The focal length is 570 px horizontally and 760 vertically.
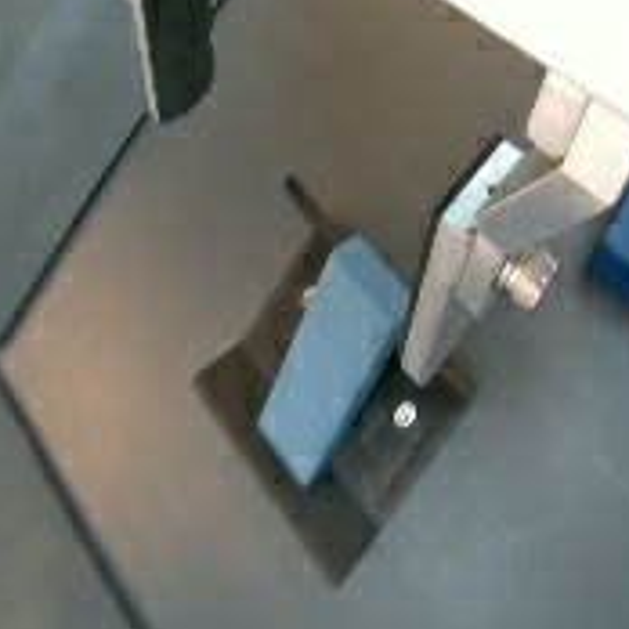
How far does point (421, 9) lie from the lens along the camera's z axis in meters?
0.359

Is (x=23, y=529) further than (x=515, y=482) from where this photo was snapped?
Yes

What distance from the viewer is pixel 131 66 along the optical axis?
38.3cm

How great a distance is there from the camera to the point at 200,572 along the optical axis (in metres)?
0.352

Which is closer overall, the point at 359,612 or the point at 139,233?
the point at 359,612

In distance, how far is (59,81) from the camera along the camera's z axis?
1.214ft

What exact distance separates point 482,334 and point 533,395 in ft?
0.119

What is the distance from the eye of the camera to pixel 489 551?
0.315 m

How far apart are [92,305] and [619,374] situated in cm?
33.2

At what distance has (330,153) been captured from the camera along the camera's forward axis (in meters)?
0.363

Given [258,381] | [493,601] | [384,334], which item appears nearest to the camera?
[384,334]

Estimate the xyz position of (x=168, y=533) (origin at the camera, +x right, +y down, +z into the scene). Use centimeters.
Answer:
(-9.5, 10.7, 36.0)

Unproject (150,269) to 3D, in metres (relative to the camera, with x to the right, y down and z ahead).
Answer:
(-0.115, -0.024, 0.385)

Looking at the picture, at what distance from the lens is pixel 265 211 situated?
369 mm

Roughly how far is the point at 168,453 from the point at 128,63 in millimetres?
204

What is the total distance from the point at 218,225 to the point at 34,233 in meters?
0.139

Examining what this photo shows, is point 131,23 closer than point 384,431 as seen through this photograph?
No

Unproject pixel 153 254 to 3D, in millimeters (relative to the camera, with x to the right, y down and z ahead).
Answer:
(-112, -31, 386)

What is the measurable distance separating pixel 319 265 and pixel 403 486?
0.357ft

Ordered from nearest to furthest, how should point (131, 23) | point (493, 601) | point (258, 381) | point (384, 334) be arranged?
point (384, 334), point (493, 601), point (258, 381), point (131, 23)

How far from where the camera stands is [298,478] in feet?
1.044

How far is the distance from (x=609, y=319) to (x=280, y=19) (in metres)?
0.246

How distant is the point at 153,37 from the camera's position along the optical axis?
0.146 m
